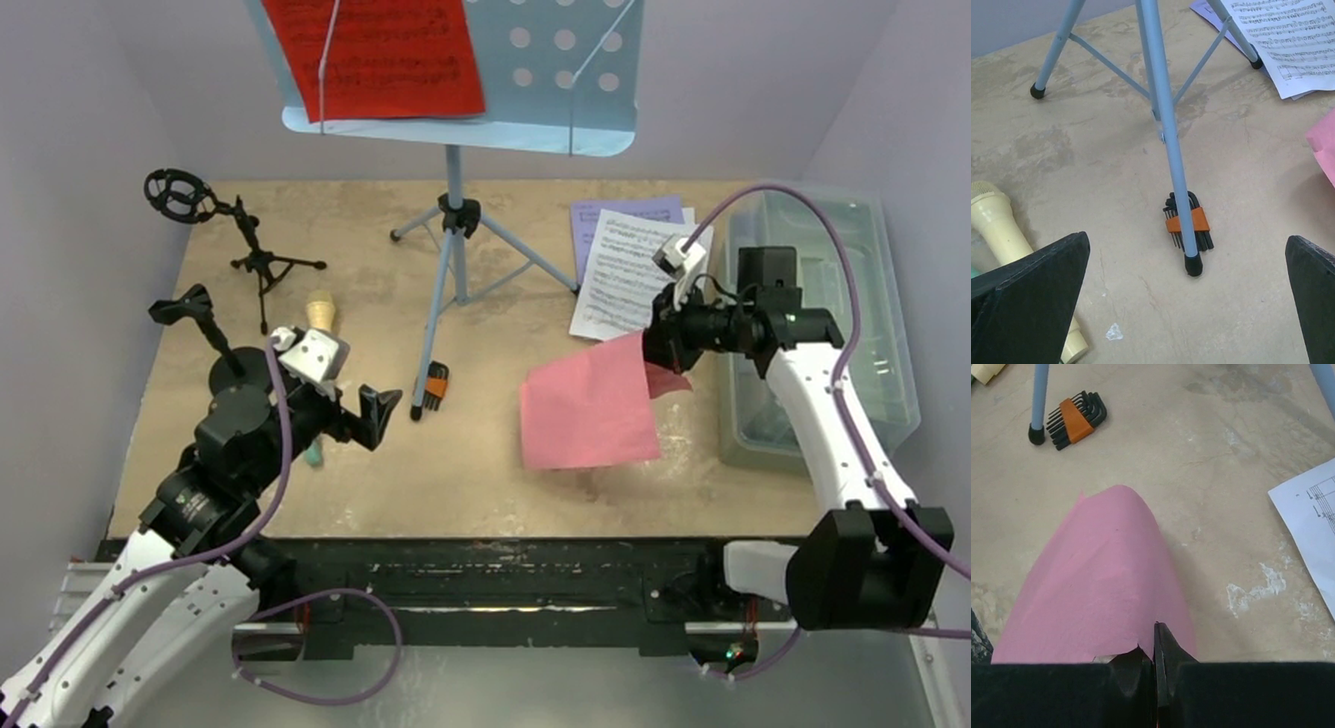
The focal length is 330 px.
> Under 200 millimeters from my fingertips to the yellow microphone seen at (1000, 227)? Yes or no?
no
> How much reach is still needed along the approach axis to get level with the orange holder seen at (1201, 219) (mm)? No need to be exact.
Estimated 155 millimeters.
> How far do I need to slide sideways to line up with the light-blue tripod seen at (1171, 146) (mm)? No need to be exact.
Roughly 22 millimeters left for the light-blue tripod seen at (1171, 146).
